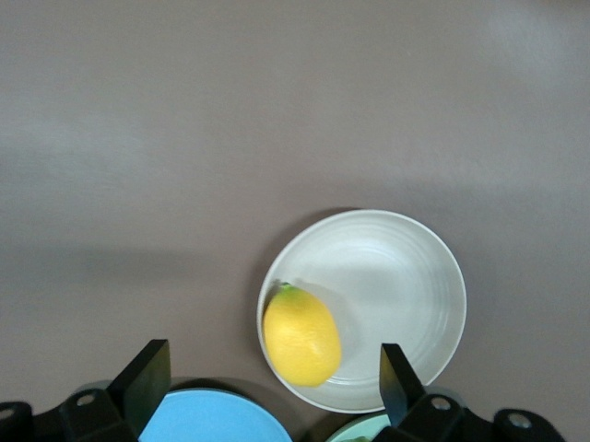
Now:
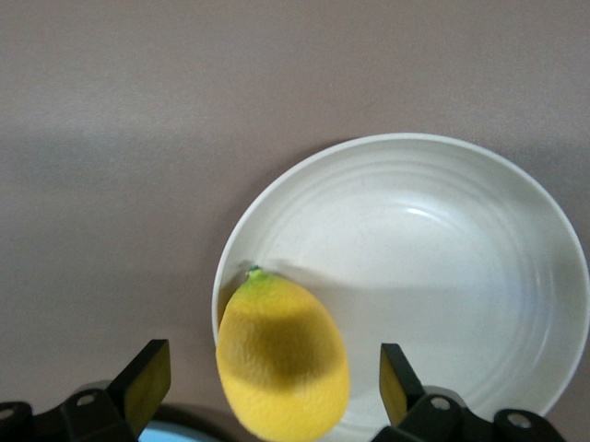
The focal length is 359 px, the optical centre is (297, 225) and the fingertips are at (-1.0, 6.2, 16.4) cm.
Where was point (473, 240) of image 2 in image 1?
[407, 268]
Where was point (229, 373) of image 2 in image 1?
[277, 342]
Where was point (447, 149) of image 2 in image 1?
[393, 218]
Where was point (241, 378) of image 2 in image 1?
[284, 345]
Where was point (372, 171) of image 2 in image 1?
[353, 228]
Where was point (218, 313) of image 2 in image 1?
[263, 309]
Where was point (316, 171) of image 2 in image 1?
[322, 229]
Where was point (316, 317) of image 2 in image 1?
[324, 311]
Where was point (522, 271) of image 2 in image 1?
[433, 286]
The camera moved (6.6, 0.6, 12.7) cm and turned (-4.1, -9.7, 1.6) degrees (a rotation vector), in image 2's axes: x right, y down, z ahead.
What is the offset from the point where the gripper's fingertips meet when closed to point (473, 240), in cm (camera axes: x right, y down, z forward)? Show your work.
Same point in image 1: (407, 268)
Lens distortion: small
Corrected for the turn = (407, 268) rotated by (4.1, 9.7, -1.6) degrees = (478, 240)
Shift in x = 478 - 473 = 5 px, too small to triangulate
Estimated depth ≈ 19.3 cm
Right of the camera = (x - centre x) · depth / focal length = (473 - 297) · 19.3 / 359 = 9.5 cm
Down from the camera = (y - centre y) · depth / focal length = (240 - 225) · 19.3 / 359 = 0.8 cm
From the fingertips = (right, down, depth) - fingertips = (9.5, 0.8, 19.3) - (-1.0, 6.2, 16.4) = (10.5, -5.4, 2.9) cm
Between the fingers? no
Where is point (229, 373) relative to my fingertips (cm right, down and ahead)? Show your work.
Same point in image 1: (277, 342)
Lens distortion: small
Corrected for the turn = (277, 342) rotated by (4.1, 9.7, -1.6) degrees = (341, 314)
Shift in x = 341 - 229 = 112 px
Pixels from centre = 341 - 297 = 44 px
Depth = (focal length · move right - pixels from centre · move ahead) / shift = (359 · 6.6 - 44 · 12.7) / 112 = (2369.4 - 558.8) / 112 = 1810.6 / 112 = 16.2 cm
Right of the camera = (x - centre x) · depth / focal length = (229 - 297) · 16.2 / 359 = -3.1 cm
Down from the camera = (y - centre y) · depth / focal length = (373 - 225) · 16.2 / 359 = 6.7 cm
From the fingertips = (right, down, depth) - fingertips = (-3.1, 6.7, 16.2) - (-1.0, 6.2, 16.4) = (-2.1, 0.5, -0.2) cm
Between the fingers? maybe
